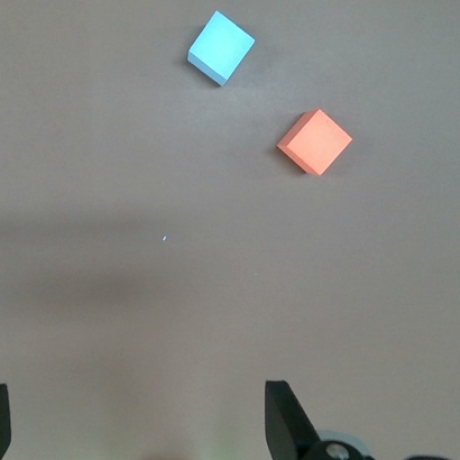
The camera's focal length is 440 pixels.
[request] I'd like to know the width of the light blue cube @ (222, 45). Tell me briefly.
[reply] The physical width of the light blue cube @ (222, 45) comes out to 6.1 centimetres.
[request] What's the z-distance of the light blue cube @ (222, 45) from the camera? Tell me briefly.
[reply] The z-distance from the camera to the light blue cube @ (222, 45) is 53.8 centimetres.
